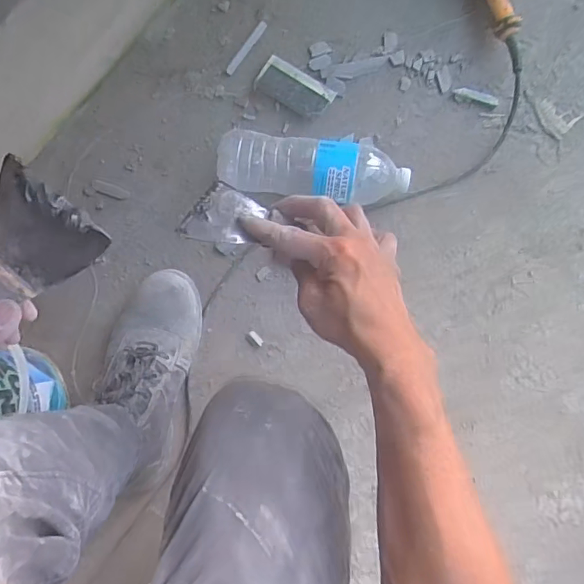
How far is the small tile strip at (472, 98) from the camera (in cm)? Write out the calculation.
Edge pixels: (451, 92), (498, 103)
Actual size ~ 6.8 cm
Apparent size = sqrt((498 - 451)**2 + (103 - 92)**2) = 48 px
Focal length ~ 490 px
Depth = focal length * actual size / apparent size = 490 * 6.8 / 48 = 69.4 cm
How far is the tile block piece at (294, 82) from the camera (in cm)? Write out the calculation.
Edge pixels: (260, 70), (325, 108)
Actual size ~ 10.7 cm
Apparent size = sqrt((325 - 260)**2 + (108 - 70)**2) = 75 px
Depth = focal length * actual size / apparent size = 490 * 10.7 / 75 = 69.9 cm
